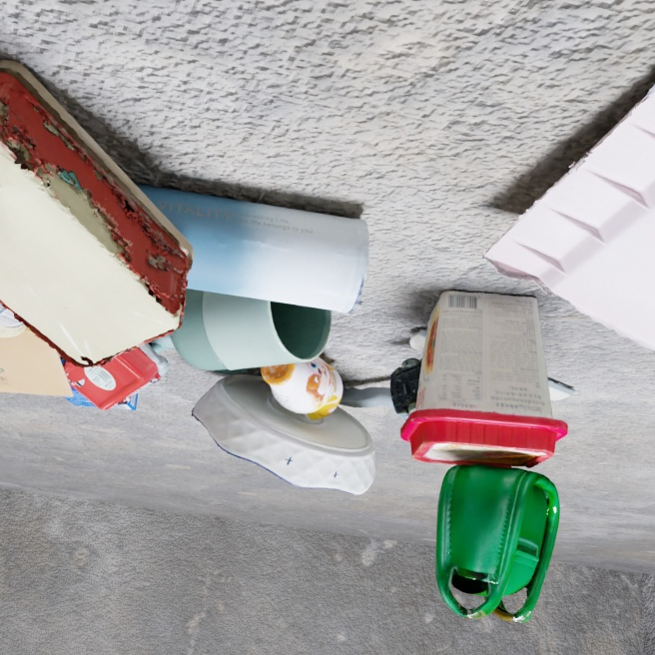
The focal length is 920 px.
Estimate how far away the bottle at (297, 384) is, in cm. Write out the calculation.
Edge pixels: (263, 379), (342, 379)
Actual span ≈ 8.0 cm
Span in pixels = 342 − 263 = 79 px
Depth = focal length × actual span / span in pixels = 920 × 8.0 / 79 = 93.2 cm
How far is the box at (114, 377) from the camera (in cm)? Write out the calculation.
Edge pixels: (71, 387), (165, 367)
Actual span ≈ 9.9 cm
Span in pixels = √((165 − 71)² + (387 − 367)²) = 96 px
Depth = focal length × actual span / span in pixels = 920 × 9.9 / 96 = 94.9 cm
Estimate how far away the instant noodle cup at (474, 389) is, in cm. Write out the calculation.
Edge pixels: (484, 292), (484, 464)
Actual span ≈ 13.8 cm
Span in pixels = 464 − 292 = 172 px
Depth = focal length × actual span / span in pixels = 920 × 13.8 / 172 = 73.8 cm
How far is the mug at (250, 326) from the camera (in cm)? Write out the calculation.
Edge pixels: (176, 330), (323, 350)
Actual span ≈ 11.5 cm
Span in pixels = √((323 − 176)² + (350 − 330)²) = 148 px
Depth = focal length × actual span / span in pixels = 920 × 11.5 / 148 = 71.5 cm
